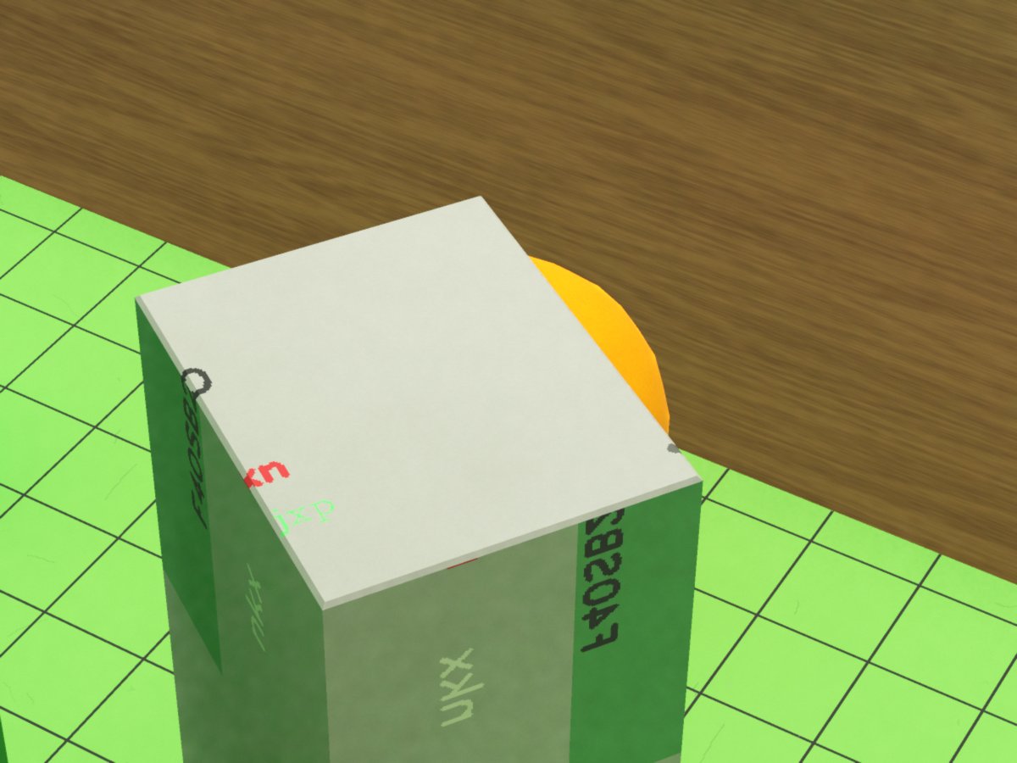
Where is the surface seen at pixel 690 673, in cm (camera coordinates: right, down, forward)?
(4.0, 6.4, 60.1)

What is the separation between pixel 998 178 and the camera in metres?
0.73

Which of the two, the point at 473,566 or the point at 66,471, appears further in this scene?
the point at 66,471

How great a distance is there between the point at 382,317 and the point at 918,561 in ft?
0.65

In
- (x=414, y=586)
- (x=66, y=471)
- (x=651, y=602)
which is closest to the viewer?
(x=414, y=586)

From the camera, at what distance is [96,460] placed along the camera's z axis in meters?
0.65

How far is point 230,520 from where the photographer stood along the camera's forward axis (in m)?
0.46

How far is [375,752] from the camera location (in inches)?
17.87

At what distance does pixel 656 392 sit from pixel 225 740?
0.428 ft

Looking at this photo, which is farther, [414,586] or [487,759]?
[487,759]

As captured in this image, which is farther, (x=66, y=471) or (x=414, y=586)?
(x=66, y=471)

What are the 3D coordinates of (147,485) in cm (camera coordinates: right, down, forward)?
(-8.5, 2.4, 64.4)

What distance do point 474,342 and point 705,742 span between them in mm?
149

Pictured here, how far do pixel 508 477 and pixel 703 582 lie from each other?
18.2 centimetres

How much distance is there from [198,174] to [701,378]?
187 millimetres

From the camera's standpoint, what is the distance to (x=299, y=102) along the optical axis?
0.85 metres

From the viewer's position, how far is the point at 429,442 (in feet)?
1.49

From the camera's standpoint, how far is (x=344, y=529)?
0.44 m

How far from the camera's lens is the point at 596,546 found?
0.45 metres

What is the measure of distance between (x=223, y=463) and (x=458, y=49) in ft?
1.20

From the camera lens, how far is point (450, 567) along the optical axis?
433 millimetres

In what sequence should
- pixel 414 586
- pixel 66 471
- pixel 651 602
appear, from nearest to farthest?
pixel 414 586
pixel 651 602
pixel 66 471

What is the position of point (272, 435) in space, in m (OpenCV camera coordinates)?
(-0.039, 0.009, 0.455)
